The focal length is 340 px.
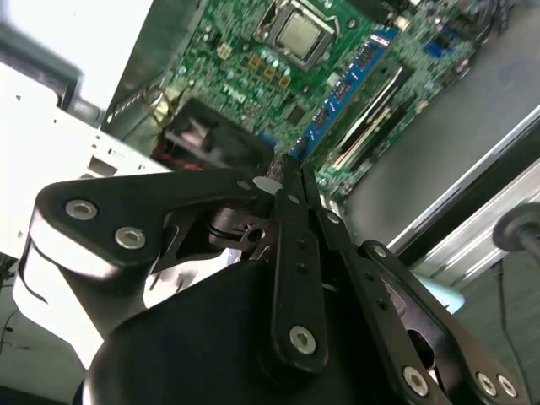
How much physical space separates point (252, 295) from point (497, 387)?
6.4cm

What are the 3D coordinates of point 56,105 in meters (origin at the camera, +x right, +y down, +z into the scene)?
(-0.137, -0.060, 0.212)

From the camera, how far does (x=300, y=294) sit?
7.7 centimetres

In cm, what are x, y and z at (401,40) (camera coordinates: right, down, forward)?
(13.1, -15.7, 32.8)

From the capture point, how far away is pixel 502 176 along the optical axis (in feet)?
0.757

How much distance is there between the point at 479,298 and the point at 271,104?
1400 millimetres

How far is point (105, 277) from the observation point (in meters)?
0.069

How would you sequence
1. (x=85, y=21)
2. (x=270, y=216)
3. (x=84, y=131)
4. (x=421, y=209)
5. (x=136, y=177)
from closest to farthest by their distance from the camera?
1. (x=136, y=177)
2. (x=270, y=216)
3. (x=85, y=21)
4. (x=84, y=131)
5. (x=421, y=209)

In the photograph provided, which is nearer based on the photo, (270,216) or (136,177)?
(136,177)

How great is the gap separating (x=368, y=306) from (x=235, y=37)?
31.6cm

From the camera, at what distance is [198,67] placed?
0.345 metres

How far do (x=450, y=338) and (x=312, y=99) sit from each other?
0.306 m

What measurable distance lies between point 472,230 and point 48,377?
2399 millimetres

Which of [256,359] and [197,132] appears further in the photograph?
[197,132]

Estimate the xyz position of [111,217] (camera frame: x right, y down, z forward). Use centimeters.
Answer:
(-3.6, 0.4, 7.6)

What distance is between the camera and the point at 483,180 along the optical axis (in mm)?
232

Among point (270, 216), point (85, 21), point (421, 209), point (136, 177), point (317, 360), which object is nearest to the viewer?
point (317, 360)

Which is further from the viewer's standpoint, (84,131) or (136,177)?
(84,131)

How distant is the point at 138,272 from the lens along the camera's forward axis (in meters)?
0.070

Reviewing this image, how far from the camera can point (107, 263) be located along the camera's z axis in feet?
0.219

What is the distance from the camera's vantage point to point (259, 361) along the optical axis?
65 millimetres

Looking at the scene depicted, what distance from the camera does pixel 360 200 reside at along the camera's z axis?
382mm

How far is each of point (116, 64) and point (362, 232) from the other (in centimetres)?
25.5
